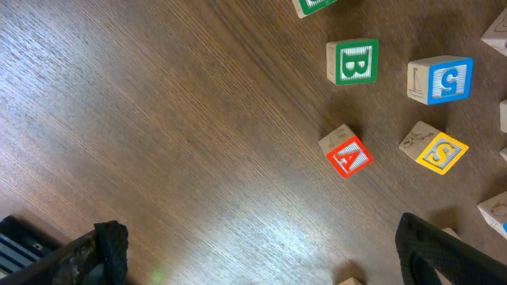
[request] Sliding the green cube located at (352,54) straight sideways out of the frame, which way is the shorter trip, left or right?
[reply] right
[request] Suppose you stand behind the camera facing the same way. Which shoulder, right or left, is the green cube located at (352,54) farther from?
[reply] left
